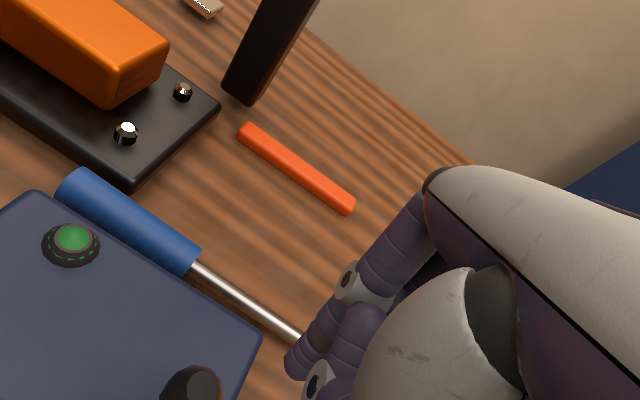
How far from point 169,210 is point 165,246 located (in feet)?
0.234

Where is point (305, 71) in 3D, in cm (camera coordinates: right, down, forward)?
(-2.6, -22.7, 71.4)

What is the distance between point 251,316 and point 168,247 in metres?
0.096

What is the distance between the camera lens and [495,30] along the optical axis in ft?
7.310

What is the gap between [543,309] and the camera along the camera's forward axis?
0.211 feet

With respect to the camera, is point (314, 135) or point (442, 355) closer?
point (442, 355)

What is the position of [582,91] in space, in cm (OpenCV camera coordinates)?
(148.3, -61.3, 228.8)

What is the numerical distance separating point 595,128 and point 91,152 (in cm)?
275.4

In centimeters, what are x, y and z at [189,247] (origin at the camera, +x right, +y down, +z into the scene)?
(-11.2, 4.1, 34.9)

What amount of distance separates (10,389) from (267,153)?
34.9 centimetres

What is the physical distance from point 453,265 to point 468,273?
0.023m

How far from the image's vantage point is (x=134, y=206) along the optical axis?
34.1 centimetres

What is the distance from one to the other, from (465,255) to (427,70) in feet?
8.436

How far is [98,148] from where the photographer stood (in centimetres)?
36.6

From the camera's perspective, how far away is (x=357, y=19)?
2.396 metres

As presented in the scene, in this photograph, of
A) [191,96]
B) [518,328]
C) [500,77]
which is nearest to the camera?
[518,328]

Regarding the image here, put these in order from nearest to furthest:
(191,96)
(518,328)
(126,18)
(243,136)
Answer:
(518,328) < (126,18) < (191,96) < (243,136)

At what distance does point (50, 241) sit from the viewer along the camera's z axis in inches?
10.19

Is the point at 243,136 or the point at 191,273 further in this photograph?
the point at 243,136

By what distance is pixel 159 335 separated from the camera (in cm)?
26.8

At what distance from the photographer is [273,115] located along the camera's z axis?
58.7 cm

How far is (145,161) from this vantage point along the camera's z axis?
38.5 centimetres

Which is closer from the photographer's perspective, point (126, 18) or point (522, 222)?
point (522, 222)
